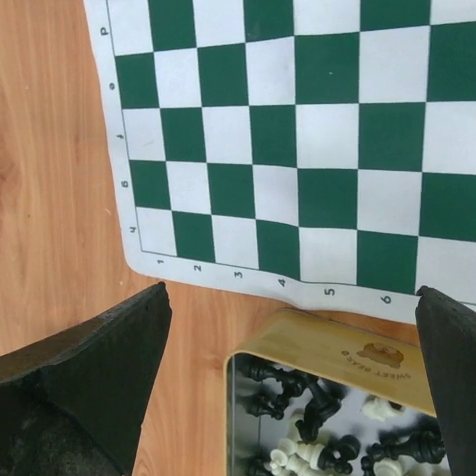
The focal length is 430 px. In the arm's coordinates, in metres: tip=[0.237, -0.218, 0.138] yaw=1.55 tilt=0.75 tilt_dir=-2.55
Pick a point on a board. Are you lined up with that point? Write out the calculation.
Board: pixel (369, 150)
Spot straight below the gripper: (392, 220)
Error right in the image ~ -0.016 m
Error up in the image ~ 0.040 m
Image right, in the arm's axes = (cos(yaw), sin(yaw)) = (cos(1.55), sin(1.55)) = (0.021, 1.000)
Image up, in the arm's axes = (-sin(yaw), cos(yaw)) = (-1.000, 0.021)
Move = error right * image right + error up * image up = -0.016 * (0.021, 1.000) + 0.040 * (-1.000, 0.021) = (-0.040, -0.015) m
Goal = tip + move = (0.237, -0.218) + (-0.040, -0.015) = (0.197, -0.233) m
Length of the move = sqrt((-0.040)**2 + (-0.015)**2) = 0.043 m
Lined up (within 0.02 m)? 0.043 >= 0.02, so no
